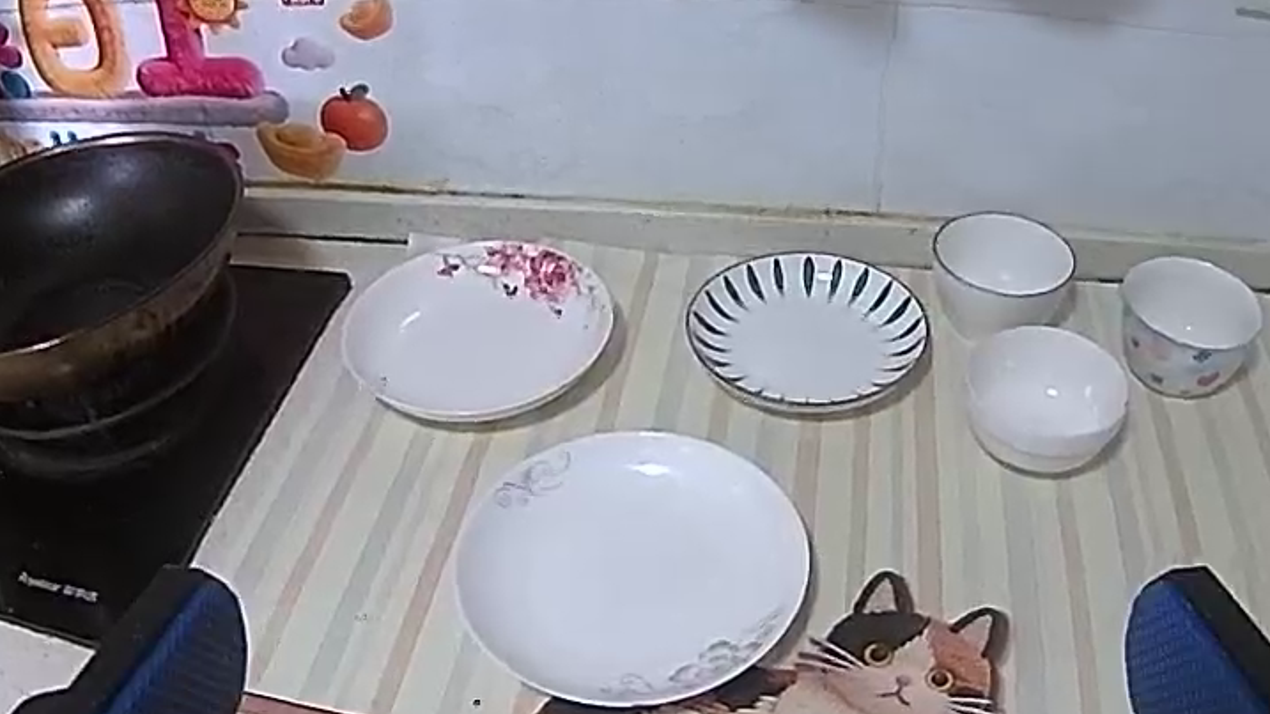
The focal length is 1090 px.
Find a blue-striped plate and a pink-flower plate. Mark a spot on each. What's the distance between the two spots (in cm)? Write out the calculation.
Blue-striped plate: pixel (808, 332), depth ≈ 83.1 cm
Pink-flower plate: pixel (475, 332), depth ≈ 83.5 cm
Difference in the image plane ≈ 25.8 cm
Depth difference = 83.5 − 83.1 = 0.4 cm
Distance = √(difference in the image plane² + depth difference²) = √(25.8² + 0.4²) = 25.8 cm
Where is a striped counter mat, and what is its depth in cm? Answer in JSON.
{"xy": [1099, 590], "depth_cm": 62.0}
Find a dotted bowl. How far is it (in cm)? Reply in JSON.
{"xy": [1192, 326], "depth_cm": 77.5}
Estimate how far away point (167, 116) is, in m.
0.909
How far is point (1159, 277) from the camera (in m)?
0.786
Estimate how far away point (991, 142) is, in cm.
83.4
